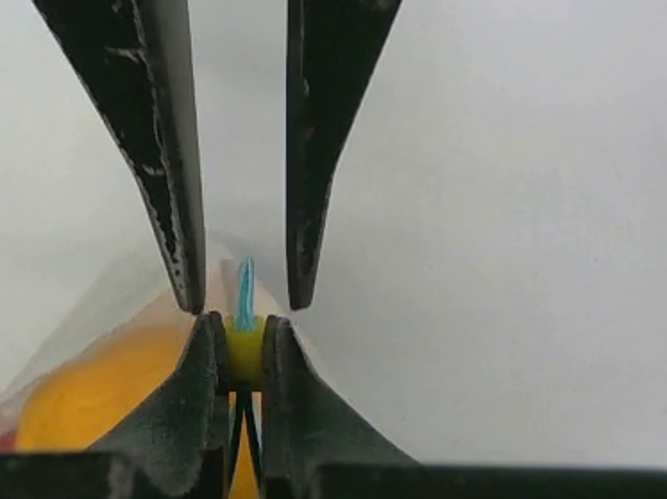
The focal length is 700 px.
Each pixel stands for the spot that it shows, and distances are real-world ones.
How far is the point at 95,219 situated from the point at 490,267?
0.772 ft

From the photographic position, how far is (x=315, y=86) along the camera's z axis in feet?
0.41

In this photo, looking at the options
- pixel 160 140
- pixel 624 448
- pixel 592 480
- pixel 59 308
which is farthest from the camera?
pixel 624 448

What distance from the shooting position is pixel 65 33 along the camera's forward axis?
0.366 feet

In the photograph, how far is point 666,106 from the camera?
0.51 metres

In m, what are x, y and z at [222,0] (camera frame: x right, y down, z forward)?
(-0.068, -0.152, 0.423)

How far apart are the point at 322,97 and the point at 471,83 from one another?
0.36 m

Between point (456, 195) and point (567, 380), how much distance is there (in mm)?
129

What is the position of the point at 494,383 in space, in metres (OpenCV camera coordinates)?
(0.093, 0.078, 0.423)

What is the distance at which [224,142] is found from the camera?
0.40m

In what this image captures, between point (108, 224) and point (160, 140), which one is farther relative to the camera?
point (108, 224)

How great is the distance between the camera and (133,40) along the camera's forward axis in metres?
0.11

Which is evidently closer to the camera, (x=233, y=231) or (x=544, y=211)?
(x=233, y=231)

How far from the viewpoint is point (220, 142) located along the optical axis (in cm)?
40.3

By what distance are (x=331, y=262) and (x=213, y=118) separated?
0.11 meters

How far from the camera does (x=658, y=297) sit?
1.537 ft

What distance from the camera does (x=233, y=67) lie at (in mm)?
416
